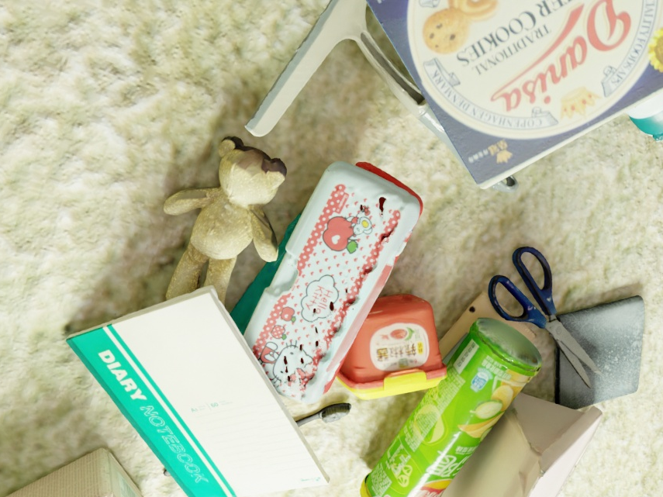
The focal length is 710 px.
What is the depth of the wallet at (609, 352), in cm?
75.3
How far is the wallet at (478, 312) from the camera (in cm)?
70.7
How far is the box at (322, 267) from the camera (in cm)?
57.1
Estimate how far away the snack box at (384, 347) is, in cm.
64.3
